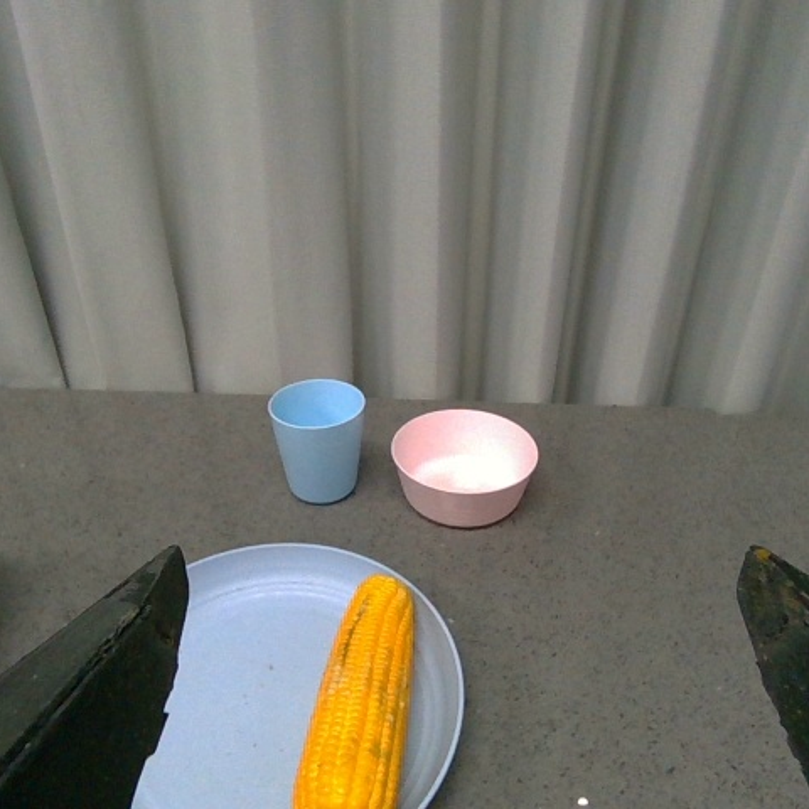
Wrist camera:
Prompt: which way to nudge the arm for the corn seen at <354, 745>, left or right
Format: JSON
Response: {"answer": "left"}

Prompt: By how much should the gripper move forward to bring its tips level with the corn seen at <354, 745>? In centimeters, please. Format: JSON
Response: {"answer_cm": 12.0}

